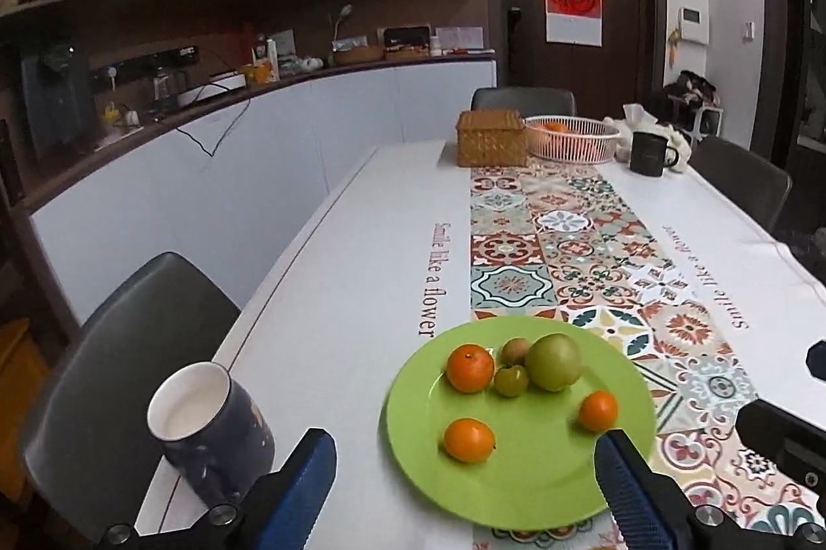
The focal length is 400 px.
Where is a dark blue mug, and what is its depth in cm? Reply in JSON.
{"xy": [211, 431], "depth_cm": 22.9}
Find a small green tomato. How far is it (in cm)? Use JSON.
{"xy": [511, 380], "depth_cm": 33.2}
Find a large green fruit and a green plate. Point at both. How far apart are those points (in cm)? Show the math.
Large green fruit: pixel (553, 362), depth ≈ 32.3 cm
Green plate: pixel (555, 493), depth ≈ 26.3 cm
Difference across the image ≈ 8.9 cm
Depth difference = 32.3 − 26.3 = 6.0 cm
Total distance = √(difference across the image² + depth difference²) = √(8.9² + 6.0²) = 10.7 cm
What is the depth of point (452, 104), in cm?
172.0
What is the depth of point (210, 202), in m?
0.997
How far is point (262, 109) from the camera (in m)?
1.208
